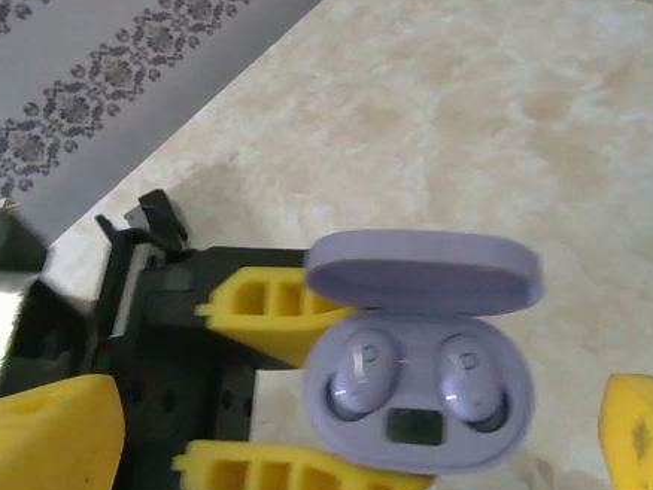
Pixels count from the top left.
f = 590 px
If the gripper wants to steer clear of the case at (422, 285), which way should it move laterally?
Left.
Relative to the case at (422, 285), where is the pale earbud at (363, 385) along the camera's left/right, up/down and forward/back axes?
Left: 15 millimetres / down: 25 millimetres / forward: 2 millimetres.
